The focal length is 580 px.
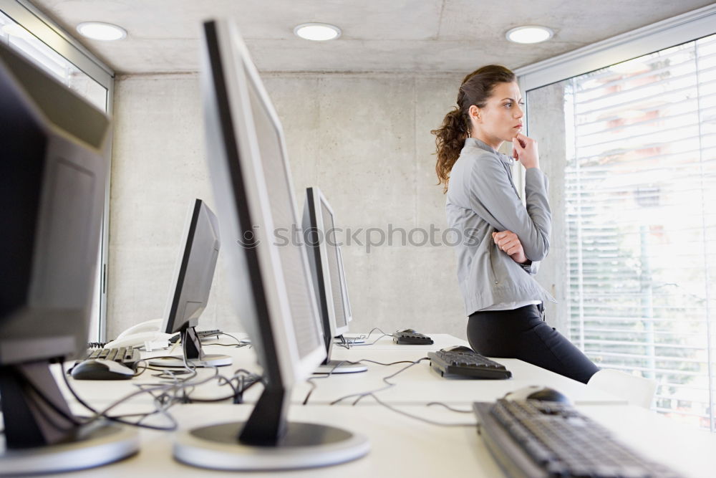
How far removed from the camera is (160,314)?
15.1ft

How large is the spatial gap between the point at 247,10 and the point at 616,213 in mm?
2698

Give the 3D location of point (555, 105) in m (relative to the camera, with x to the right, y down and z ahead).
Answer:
(1.45, -0.98, 4.21)

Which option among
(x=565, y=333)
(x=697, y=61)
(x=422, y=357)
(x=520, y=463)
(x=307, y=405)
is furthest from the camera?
(x=565, y=333)

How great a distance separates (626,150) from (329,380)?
3096 millimetres

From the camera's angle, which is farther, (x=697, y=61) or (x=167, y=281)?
(x=167, y=281)

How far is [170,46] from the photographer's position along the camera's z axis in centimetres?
412

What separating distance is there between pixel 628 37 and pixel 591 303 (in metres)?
1.78

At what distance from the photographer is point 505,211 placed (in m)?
2.01

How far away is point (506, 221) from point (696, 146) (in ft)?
6.73

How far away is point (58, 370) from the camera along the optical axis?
1.57 m

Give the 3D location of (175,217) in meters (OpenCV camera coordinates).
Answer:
(-1.46, -0.17, 4.58)

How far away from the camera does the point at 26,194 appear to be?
63cm

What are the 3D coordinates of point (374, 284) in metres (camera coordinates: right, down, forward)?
(0.13, 0.36, 4.51)

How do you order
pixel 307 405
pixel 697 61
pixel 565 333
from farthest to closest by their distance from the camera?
1. pixel 565 333
2. pixel 697 61
3. pixel 307 405

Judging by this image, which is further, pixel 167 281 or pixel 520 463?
pixel 167 281

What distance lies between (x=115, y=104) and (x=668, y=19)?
4.06 meters

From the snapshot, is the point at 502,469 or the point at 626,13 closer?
the point at 502,469

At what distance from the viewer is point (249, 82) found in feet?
2.27

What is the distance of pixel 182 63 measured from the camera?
14.6 ft

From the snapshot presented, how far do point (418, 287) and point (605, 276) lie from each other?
53.6 inches

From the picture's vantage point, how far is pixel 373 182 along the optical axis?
180 inches

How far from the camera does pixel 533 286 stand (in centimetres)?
199
